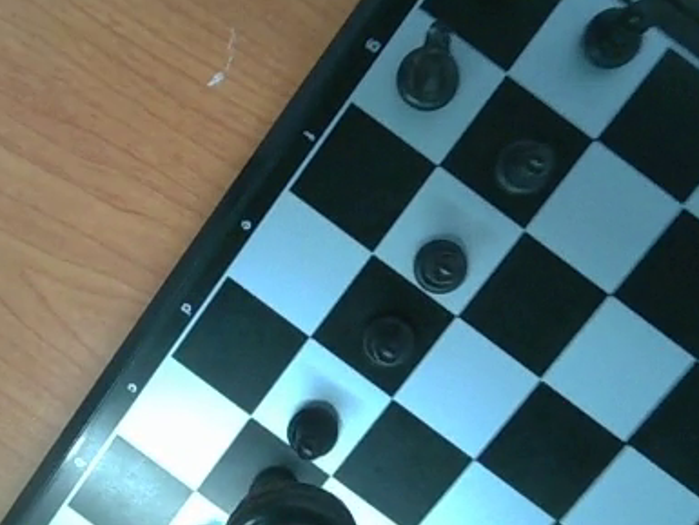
<question>Edge to edge, how wide is the small black pawn near x=425, y=75? (in centimetres)</question>
<answer>1.6</answer>
<question>Depth to the small square chessboard near x=596, y=460, please. (in centimetres)</question>
<answer>21.4</answer>
<question>Find the distance between the small black pawn near x=425, y=75 and the camera. (in centimetres)</question>
<answer>20.0</answer>
